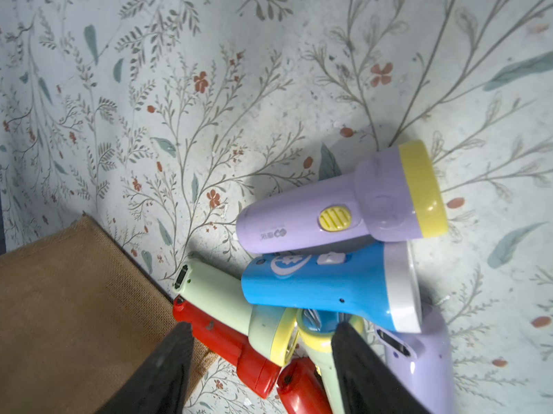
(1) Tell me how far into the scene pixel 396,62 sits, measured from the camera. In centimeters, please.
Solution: 12.7 centimeters.
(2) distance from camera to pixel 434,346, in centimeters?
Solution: 13.7 centimeters.
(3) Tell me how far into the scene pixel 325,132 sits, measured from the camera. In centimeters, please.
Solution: 15.4 centimeters.
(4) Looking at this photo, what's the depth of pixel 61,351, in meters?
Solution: 0.201 meters.
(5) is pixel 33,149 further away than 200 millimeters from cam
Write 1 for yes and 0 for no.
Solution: 1
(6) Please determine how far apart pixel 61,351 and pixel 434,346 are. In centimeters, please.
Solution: 29.2 centimeters.
